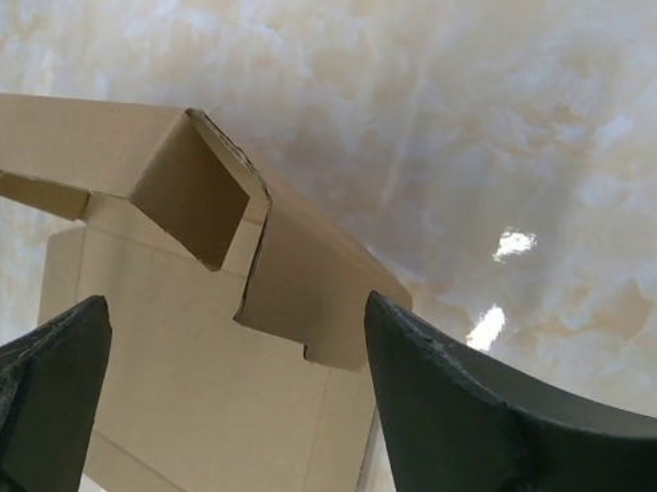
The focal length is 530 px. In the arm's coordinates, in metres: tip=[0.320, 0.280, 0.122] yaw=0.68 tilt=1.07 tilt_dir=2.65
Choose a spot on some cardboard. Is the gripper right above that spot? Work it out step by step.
Cardboard: pixel (234, 415)
Where the gripper would land: (378, 295)
Offset right in the image ~ -0.084 m
Offset up in the image ~ -0.067 m
Image right, in the arm's axes = (cos(yaw), sin(yaw)) = (cos(0.68), sin(0.68)) = (0.778, 0.629)
Image up, in the arm's axes = (-sin(yaw), cos(yaw)) = (-0.629, 0.778)
Move = offset right * image right + offset up * image up = -0.084 * (0.778, 0.629) + (-0.067) * (-0.629, 0.778) = (-0.023, -0.105) m
Goal = tip + move = (0.320, 0.280) + (-0.023, -0.105) = (0.297, 0.175) m
Distance to move = sqrt((-0.023)**2 + (-0.105)**2) = 0.107 m
Lined up (within 0.02 m)? 0.107 >= 0.02, so no
